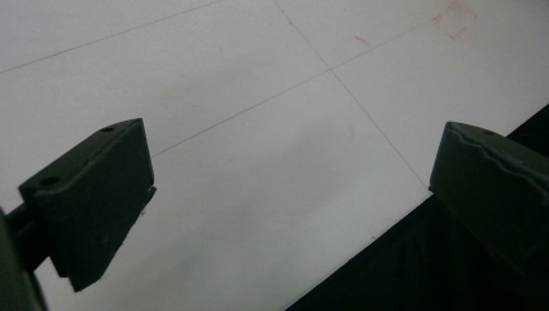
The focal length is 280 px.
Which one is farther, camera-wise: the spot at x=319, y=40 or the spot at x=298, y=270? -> the spot at x=319, y=40
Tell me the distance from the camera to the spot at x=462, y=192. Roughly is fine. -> 0.08 m
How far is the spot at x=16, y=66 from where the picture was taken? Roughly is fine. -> 0.17 m
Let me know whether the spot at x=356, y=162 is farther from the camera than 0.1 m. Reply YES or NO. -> YES
